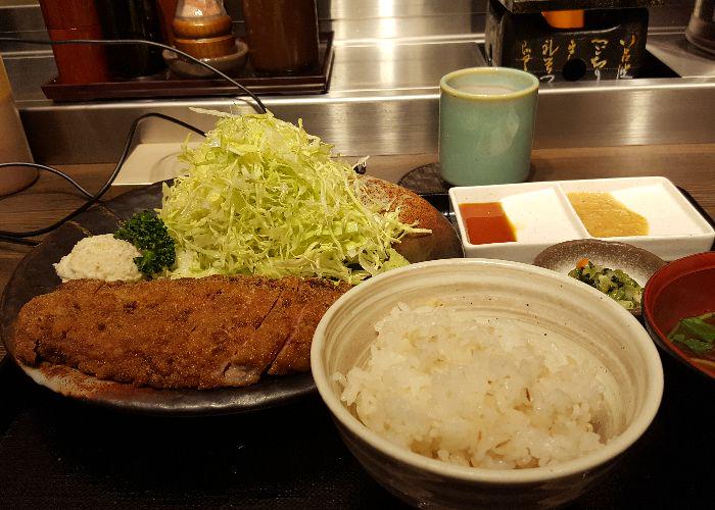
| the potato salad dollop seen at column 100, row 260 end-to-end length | 5.0 cm |
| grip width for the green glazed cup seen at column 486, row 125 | 6.8 cm |
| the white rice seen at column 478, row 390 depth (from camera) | 34.0 cm |
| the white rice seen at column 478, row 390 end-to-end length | 11.2 cm |
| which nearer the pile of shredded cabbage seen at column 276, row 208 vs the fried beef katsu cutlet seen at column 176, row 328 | the fried beef katsu cutlet |
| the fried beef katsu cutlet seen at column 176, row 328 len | 15.2 cm |
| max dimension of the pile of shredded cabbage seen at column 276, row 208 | 16.4 cm |
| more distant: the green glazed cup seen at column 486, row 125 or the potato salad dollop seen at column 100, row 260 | the green glazed cup |
